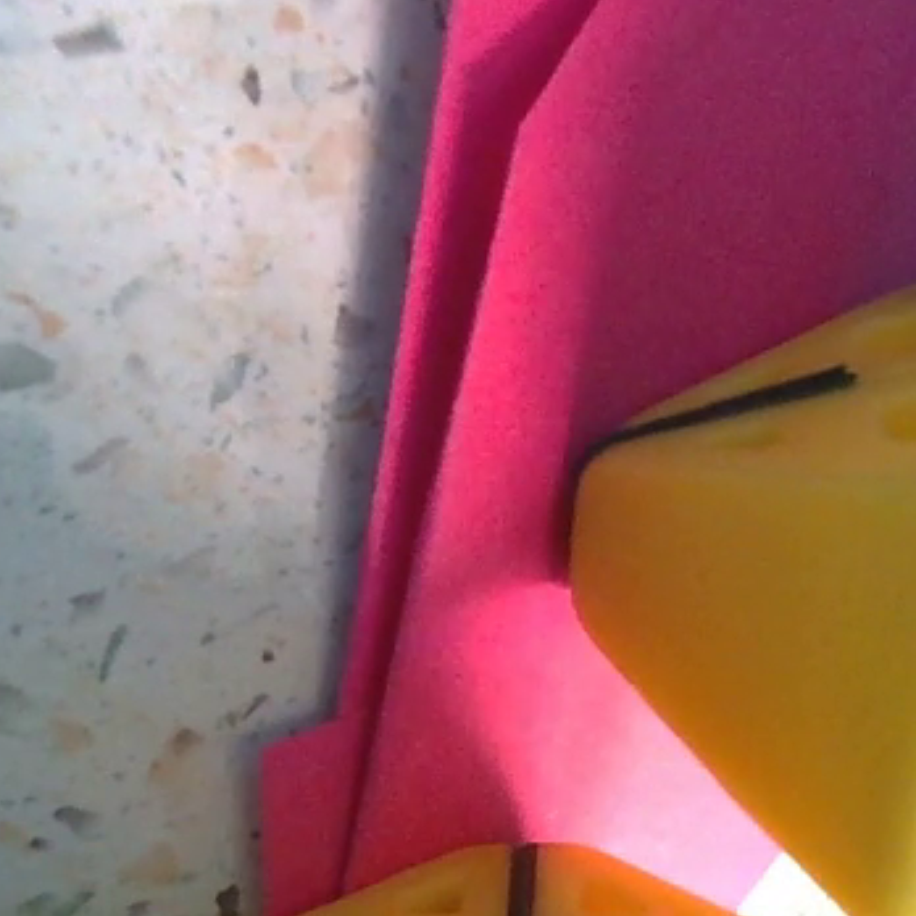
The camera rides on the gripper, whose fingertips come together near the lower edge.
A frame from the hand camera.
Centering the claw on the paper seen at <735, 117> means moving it 1.7cm to the right and 6.5cm up.
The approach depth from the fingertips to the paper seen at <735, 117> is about 2.2cm.
